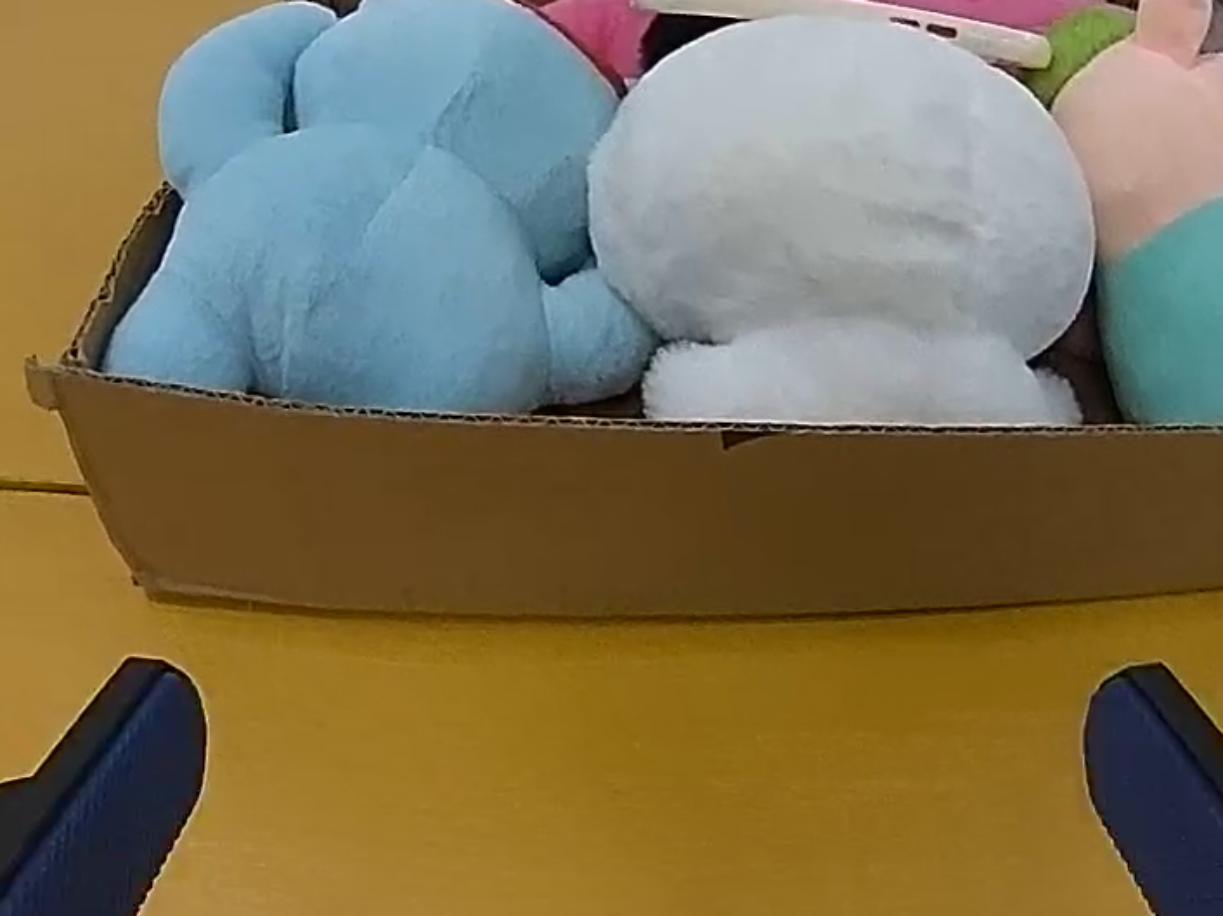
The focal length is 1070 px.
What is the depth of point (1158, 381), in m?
0.314
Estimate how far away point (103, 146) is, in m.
0.516
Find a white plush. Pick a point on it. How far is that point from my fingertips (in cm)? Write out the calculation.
Where the fingertips would meet: pixel (642, 635), depth ≈ 13.1 cm
White plush: pixel (834, 220), depth ≈ 27.6 cm
Ahead = object depth - fingertip depth = 27.6 - 13.1 = 14.5 cm
Right of the fingertips ≈ 5.0 cm
Down from the fingertips ≈ -7.1 cm
Straight-line distance = √(ahead² + right² + down²) = √(14.5² + 5.0² + (-7.1)²) = 16.9 cm
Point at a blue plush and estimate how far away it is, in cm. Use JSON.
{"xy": [364, 220], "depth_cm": 29.1}
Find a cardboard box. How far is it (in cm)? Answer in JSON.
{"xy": [749, 516], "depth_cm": 27.1}
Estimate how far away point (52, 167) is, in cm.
49.9
